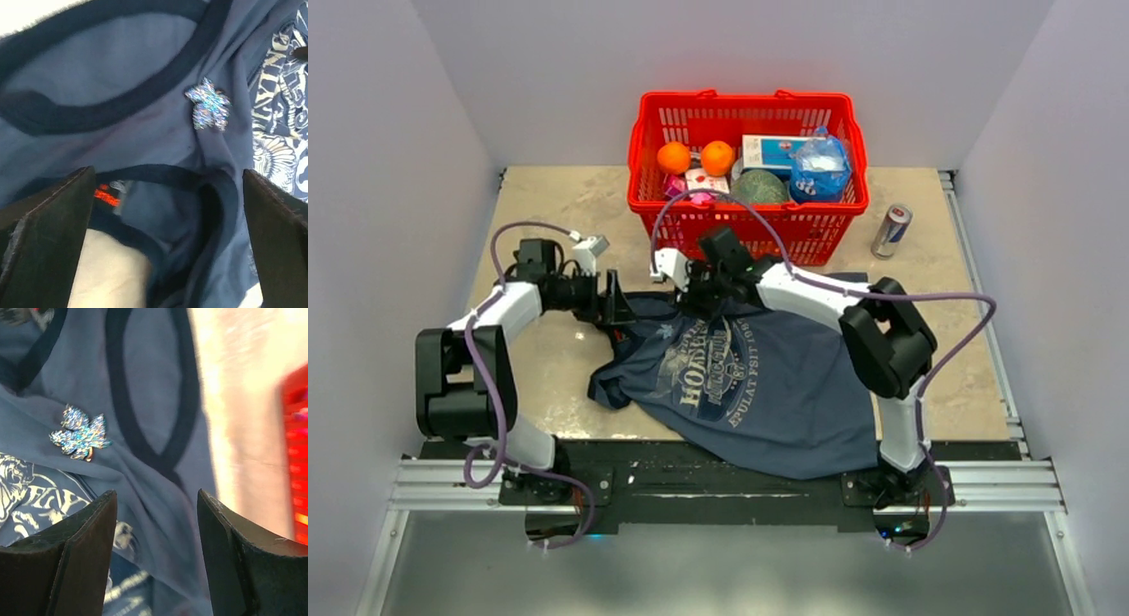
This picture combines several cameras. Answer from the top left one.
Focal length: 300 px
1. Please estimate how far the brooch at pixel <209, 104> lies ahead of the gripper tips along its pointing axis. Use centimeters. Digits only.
8.2
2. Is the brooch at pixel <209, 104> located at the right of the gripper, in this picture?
yes
